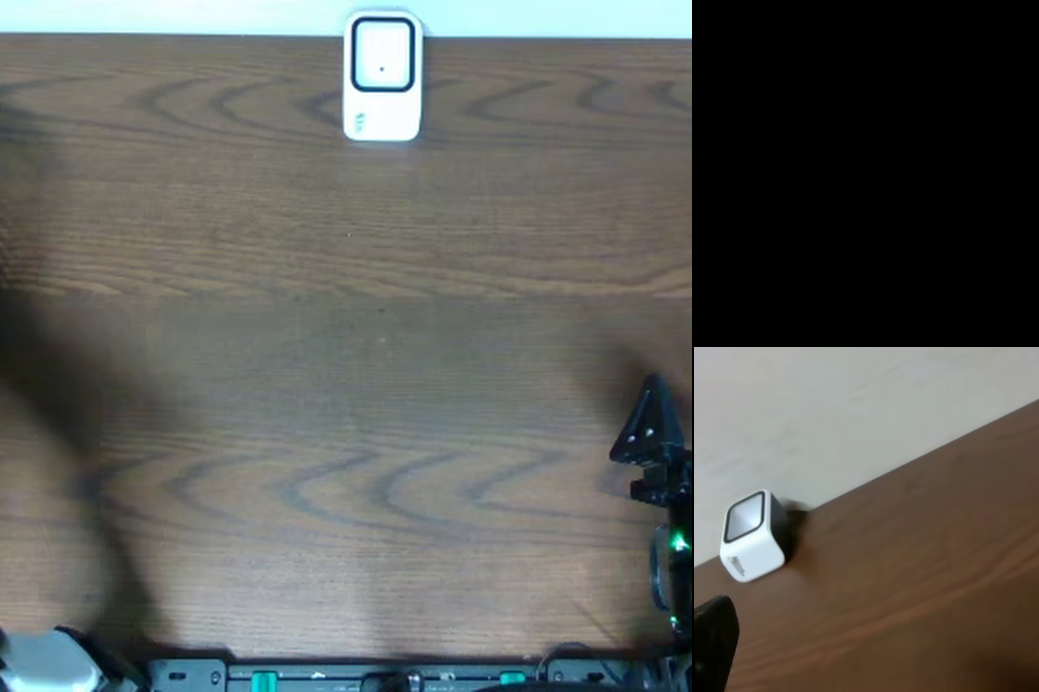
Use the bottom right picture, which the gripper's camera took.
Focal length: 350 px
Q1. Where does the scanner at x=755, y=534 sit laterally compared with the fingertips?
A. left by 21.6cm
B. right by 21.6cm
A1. A.

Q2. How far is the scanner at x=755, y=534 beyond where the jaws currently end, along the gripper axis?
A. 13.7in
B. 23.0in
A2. A.

